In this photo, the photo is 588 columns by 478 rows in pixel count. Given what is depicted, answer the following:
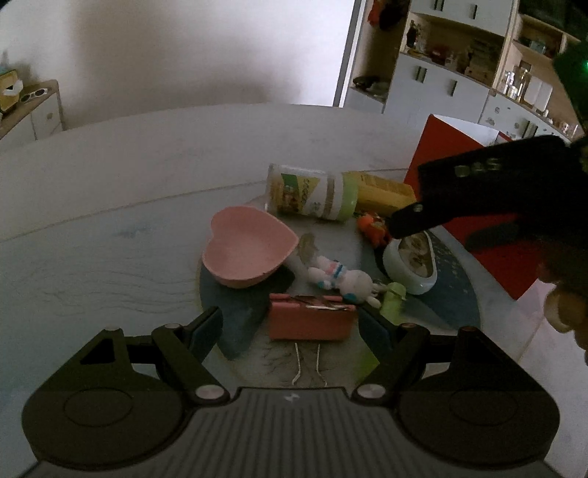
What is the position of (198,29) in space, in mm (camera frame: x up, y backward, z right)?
(759, -700, -315)

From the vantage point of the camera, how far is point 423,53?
5.914 ft

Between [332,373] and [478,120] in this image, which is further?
[478,120]

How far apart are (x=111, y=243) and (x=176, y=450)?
8.00 inches

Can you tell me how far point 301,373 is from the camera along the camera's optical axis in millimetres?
147

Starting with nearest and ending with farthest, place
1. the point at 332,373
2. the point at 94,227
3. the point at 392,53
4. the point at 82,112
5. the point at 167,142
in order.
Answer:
the point at 332,373 → the point at 94,227 → the point at 167,142 → the point at 82,112 → the point at 392,53

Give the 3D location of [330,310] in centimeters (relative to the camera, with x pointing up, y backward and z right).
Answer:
(-3.7, -15.6, 2.4)

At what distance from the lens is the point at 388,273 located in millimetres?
210

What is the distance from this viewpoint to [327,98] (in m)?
1.081

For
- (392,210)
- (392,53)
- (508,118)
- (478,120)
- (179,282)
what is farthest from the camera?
(392,53)

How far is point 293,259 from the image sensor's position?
0.683 ft

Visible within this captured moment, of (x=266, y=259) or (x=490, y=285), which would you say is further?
(x=490, y=285)

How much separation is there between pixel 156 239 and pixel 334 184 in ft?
0.504

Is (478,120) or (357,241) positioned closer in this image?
(357,241)

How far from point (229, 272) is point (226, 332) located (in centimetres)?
3.9

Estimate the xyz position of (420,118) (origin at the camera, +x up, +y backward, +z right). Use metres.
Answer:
(1.067, -1.917, 1.095)

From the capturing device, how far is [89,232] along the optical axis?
199 mm

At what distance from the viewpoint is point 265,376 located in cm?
14.3

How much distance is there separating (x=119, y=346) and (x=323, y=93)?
121.9 cm

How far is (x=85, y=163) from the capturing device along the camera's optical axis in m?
0.293

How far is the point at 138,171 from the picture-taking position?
0.279 m

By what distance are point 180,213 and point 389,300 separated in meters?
0.187

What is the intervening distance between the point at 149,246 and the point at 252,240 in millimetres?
83
